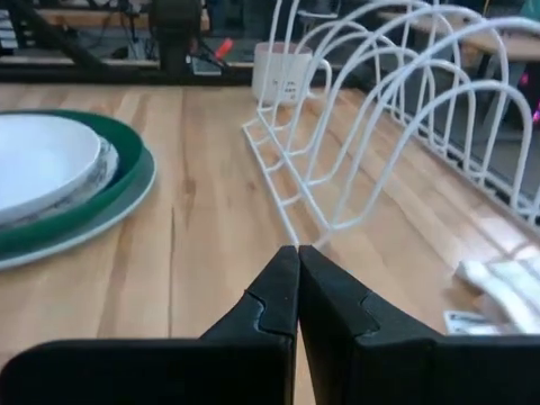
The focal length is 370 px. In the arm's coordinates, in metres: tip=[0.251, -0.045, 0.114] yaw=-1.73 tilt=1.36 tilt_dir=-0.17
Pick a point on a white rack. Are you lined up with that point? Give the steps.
White rack: at (528, 213)
Going straight down, the gripper lands: below the image
Error right in the image ≈ 0.251 m
Error up in the image ≈ 0.216 m
Image right, in the arm's axes = (cos(yaw), sin(yaw)) = (cos(-1.73), sin(-1.73)) = (-0.159, -0.987)
Image up, in the arm's axes = (-sin(yaw), cos(yaw)) = (0.987, -0.159)
Move = error right × image right + error up × image up = 0.251 × (-0.159, -0.987) + 0.216 × (0.987, -0.159) = (0.173, -0.282) m
Goal = tip + move = (0.251, -0.045) + (0.173, -0.282) = (0.424, -0.327) m
Length of the move = √(0.173² + (-0.282)²) = 0.331 m
Lined up (within 0.02 m)? 0.331 ≥ 0.02, so no
